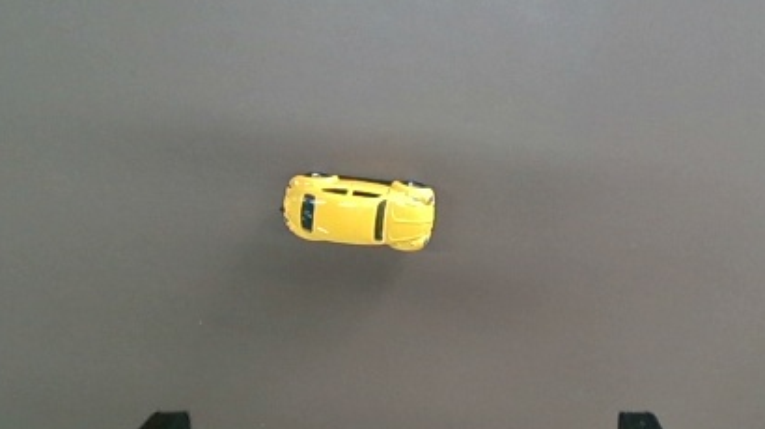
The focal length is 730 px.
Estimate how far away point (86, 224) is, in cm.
51.9
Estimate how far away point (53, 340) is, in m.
0.53
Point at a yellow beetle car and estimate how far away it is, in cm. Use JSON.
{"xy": [327, 209], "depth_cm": 48.8}
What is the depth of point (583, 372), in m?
0.56
